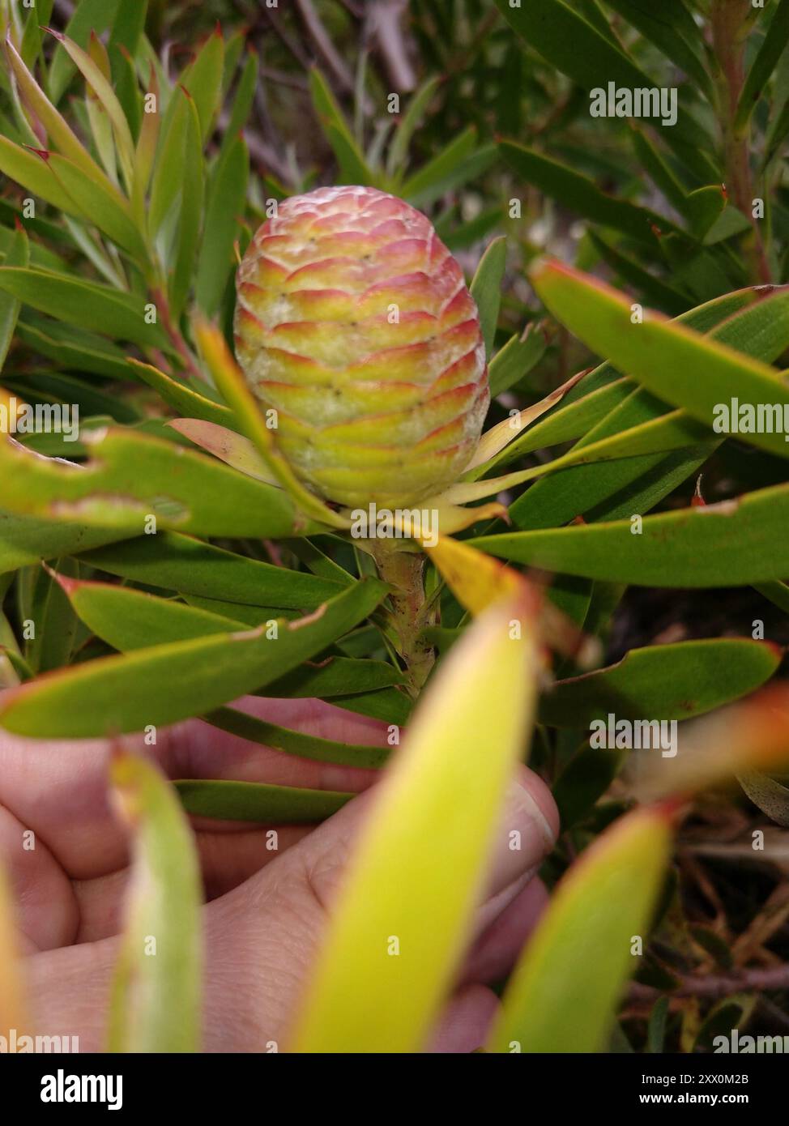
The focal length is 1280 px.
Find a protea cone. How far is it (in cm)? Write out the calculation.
Position in the image: (361, 347)
Opposite edges: (314, 191), (411, 502)
Span in pixels = √((411 − 314)² + (502 − 191)²) = 326 px
Real span ≈ 4.2 cm
Distance from the camera = focal length × real span / span in pixels = 1280 × 4.2 / 326 = 16.5 cm
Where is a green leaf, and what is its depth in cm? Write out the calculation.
Position in the image: (424, 849)
Opposite edges: (350, 1048), (519, 603)
Span in pixels = √((519 − 350)² + (1048 − 603)²) = 476 px
Real span ≈ 4.0 cm
Distance from the camera = focal length × real span / span in pixels = 1280 × 4.0 / 476 = 10.8 cm
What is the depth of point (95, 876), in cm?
24.6
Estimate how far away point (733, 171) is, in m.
0.25
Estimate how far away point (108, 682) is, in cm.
13.1
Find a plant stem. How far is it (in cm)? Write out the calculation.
Position in the image: (407, 608)
Opposite edges: (390, 540), (415, 698)
Span in pixels = √((415 − 390)² + (698 − 540)²) = 160 px
Real span ≈ 2.4 cm
Distance from the camera = focal length × real span / span in pixels = 1280 × 2.4 / 160 = 19.2 cm
